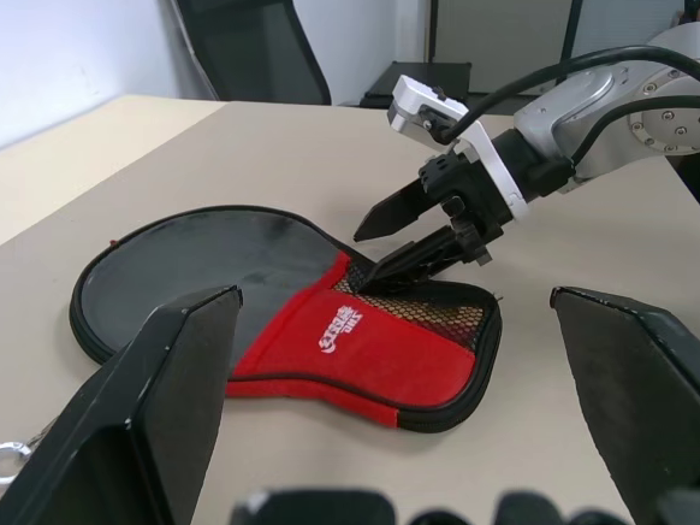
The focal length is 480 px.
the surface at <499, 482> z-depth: 0.215 meters
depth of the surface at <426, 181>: 0.287 meters
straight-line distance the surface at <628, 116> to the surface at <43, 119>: 0.734 meters
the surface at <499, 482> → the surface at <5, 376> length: 0.287 meters
